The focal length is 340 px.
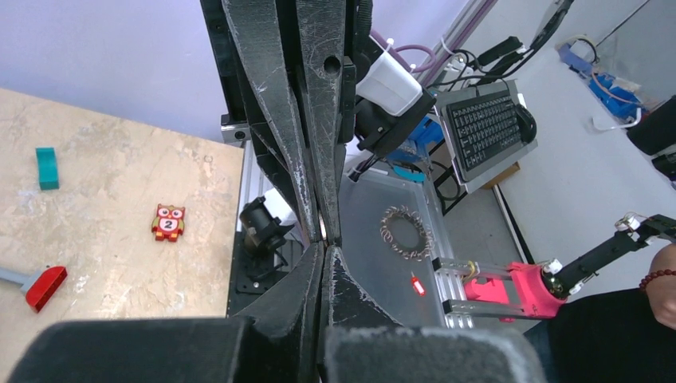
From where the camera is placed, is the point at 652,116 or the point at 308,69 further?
the point at 652,116

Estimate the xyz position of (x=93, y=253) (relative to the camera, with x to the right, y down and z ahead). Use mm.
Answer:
(-420, 99, 570)

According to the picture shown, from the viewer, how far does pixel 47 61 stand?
0.659 meters

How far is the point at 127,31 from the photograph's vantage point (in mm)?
637

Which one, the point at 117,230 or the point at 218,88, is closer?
the point at 117,230

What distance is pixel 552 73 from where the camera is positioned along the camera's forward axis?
2.672m

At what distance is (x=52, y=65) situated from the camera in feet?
2.183

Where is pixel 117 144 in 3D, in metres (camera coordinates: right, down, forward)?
(-0.467, -0.104, 0.702)

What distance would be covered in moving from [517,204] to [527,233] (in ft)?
0.833

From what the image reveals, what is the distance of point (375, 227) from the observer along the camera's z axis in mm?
889

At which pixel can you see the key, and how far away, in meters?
(322,230), 0.148 meters

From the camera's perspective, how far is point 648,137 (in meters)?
2.066

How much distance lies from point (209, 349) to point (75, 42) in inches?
33.04

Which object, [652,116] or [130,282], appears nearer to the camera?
[130,282]

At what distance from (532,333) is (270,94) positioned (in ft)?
3.720

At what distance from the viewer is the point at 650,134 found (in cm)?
206.1

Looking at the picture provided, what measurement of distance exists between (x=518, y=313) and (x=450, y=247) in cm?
24.6

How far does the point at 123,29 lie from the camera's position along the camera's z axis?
633 millimetres
